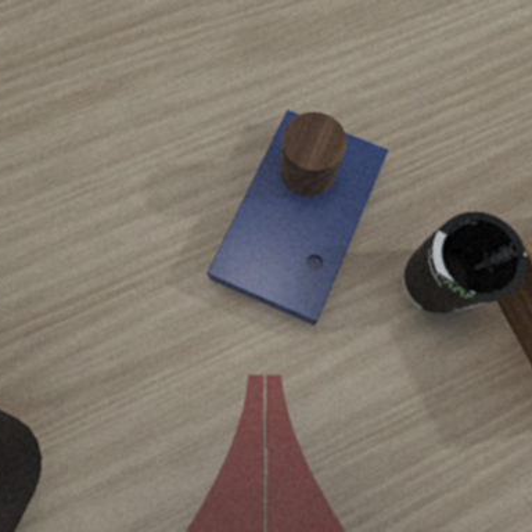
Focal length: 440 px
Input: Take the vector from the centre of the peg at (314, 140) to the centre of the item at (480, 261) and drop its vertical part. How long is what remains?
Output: ~0.085 meters
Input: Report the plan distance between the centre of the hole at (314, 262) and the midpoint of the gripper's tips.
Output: ~0.063 meters
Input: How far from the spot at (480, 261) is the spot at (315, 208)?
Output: ~0.082 meters
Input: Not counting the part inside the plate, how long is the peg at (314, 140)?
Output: ~0.030 meters
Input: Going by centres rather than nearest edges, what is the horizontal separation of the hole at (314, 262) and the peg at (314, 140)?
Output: ~0.049 meters
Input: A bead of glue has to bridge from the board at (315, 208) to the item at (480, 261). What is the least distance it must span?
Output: ~0.030 meters
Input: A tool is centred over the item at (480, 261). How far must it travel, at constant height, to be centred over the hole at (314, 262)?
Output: ~0.064 meters
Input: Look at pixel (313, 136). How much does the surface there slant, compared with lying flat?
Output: ~0°
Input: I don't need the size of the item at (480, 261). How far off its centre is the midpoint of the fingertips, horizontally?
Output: ~0.102 meters
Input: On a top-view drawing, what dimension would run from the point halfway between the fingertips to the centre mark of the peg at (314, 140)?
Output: ~0.110 meters
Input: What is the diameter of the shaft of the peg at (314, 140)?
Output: ~0.029 meters
